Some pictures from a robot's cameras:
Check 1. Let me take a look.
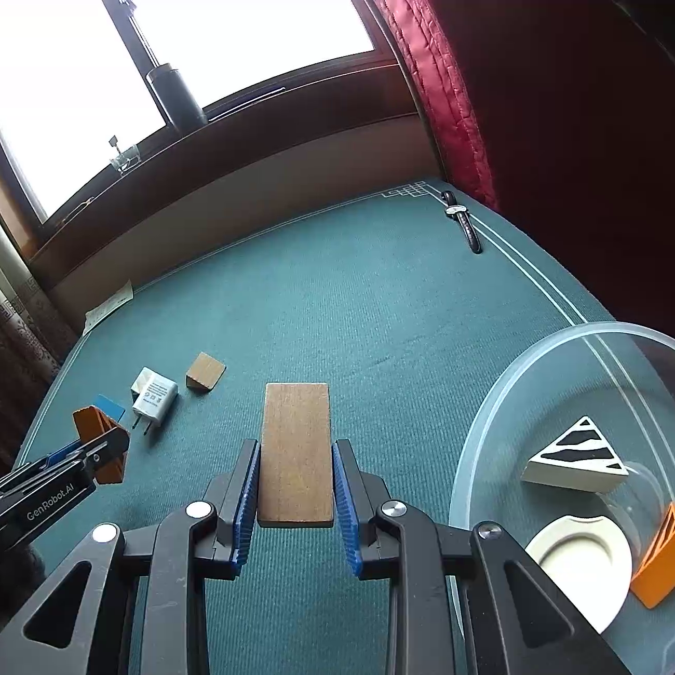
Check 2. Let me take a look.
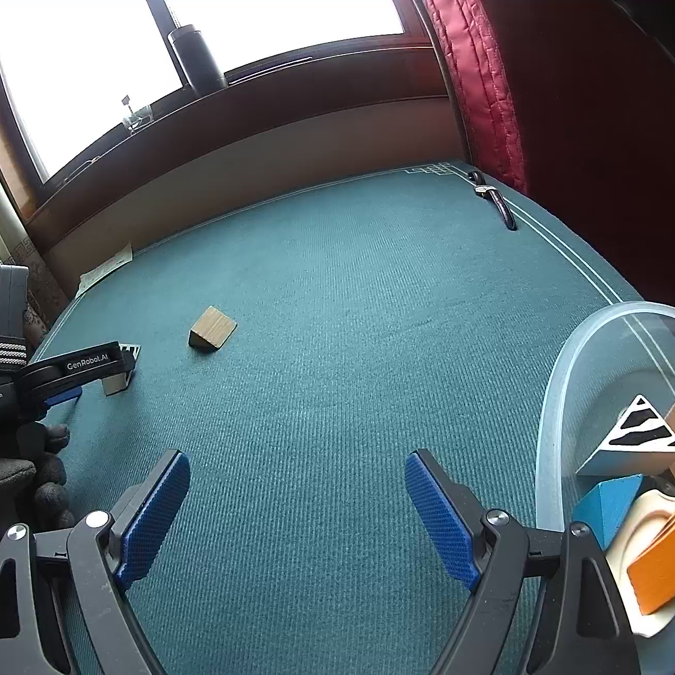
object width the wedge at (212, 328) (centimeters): 3.7
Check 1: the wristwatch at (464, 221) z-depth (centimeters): 29.8
